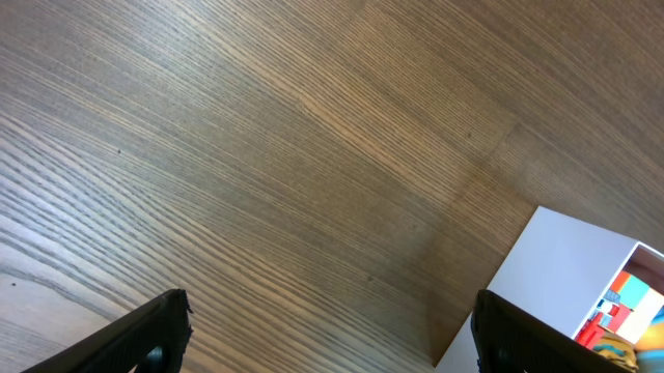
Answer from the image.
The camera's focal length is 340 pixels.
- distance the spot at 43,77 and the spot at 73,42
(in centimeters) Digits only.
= 3.3
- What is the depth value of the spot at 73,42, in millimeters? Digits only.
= 235
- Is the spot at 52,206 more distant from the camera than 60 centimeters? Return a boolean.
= False
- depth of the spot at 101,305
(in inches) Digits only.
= 10.8
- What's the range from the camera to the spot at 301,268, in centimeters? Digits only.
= 29.1
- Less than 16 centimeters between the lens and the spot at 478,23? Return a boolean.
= False
